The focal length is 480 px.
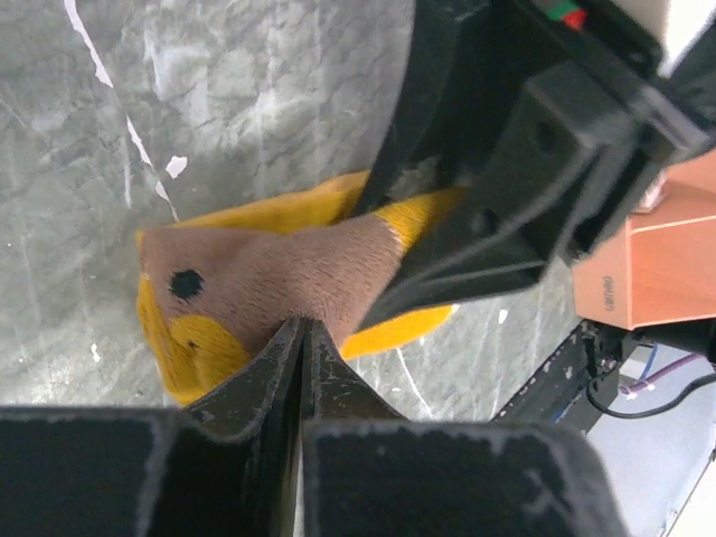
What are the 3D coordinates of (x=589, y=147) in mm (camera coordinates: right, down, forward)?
(49, -26, 107)

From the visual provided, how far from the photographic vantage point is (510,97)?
14.7 cm

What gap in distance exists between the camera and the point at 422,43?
0.14 m

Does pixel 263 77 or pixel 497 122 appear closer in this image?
pixel 497 122

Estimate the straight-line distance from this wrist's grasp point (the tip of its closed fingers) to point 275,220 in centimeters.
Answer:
5.2

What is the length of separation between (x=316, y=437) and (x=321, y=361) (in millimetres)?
72

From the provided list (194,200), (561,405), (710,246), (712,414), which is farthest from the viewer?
(712,414)

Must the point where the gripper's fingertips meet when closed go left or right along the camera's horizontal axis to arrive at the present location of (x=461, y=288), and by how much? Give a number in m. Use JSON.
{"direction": "right", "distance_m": 0.056}

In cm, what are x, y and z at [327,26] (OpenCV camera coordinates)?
(-1.3, -10.3, 20.5)

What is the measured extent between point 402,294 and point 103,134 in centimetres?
11.6

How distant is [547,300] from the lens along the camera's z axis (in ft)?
1.23

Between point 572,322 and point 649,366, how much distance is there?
0.19m

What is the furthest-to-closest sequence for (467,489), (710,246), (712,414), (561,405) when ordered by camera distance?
(712,414) → (561,405) → (710,246) → (467,489)

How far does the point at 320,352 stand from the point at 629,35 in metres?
0.10

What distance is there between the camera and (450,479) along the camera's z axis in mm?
32

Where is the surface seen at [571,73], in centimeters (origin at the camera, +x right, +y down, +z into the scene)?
(4.8, -4.4, 11.1)

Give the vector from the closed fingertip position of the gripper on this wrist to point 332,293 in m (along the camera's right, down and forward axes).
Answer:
(0.008, -0.011, 0.000)

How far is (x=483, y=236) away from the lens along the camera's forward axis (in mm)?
146

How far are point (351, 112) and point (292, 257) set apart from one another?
104 millimetres

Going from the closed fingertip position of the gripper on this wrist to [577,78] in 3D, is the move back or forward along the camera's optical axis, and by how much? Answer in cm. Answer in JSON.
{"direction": "back", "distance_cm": 3.8}

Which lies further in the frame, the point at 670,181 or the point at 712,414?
the point at 712,414

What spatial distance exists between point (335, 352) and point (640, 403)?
555 millimetres

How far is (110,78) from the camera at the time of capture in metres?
0.15

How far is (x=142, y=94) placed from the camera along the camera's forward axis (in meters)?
0.16

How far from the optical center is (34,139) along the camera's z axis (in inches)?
5.66

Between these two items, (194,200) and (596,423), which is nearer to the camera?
(194,200)

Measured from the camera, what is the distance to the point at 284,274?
14.2 centimetres
